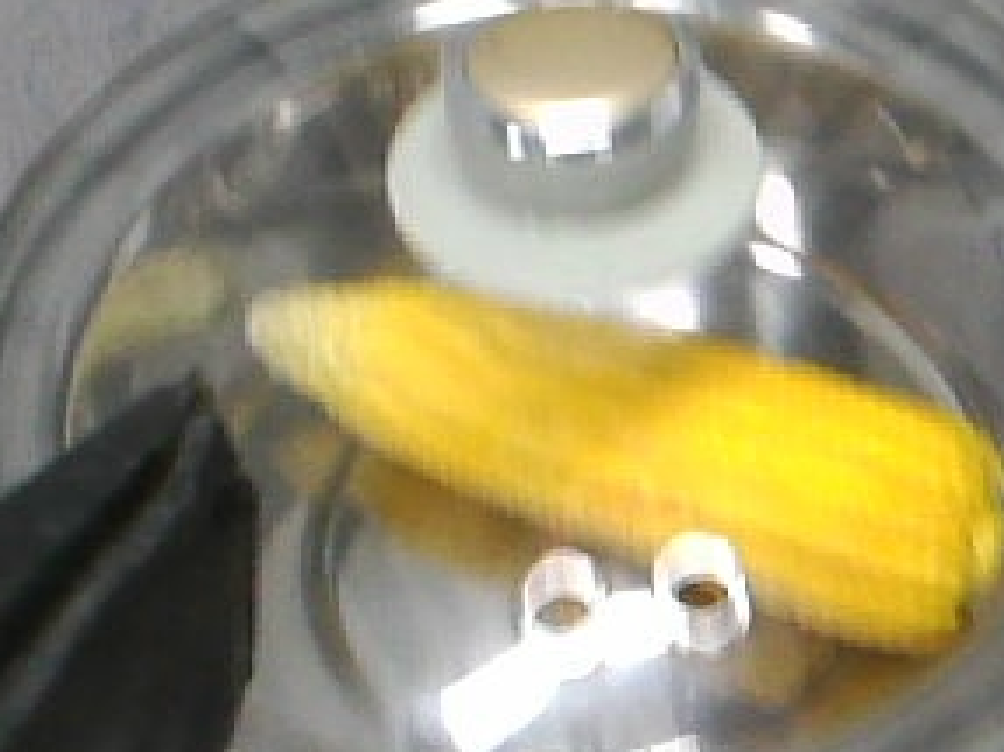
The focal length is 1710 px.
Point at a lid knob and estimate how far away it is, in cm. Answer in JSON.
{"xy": [564, 96], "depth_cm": 29.5}
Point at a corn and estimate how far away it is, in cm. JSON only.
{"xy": [617, 435], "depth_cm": 36.5}
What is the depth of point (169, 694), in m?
0.097
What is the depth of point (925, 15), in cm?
39.6
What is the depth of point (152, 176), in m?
0.367
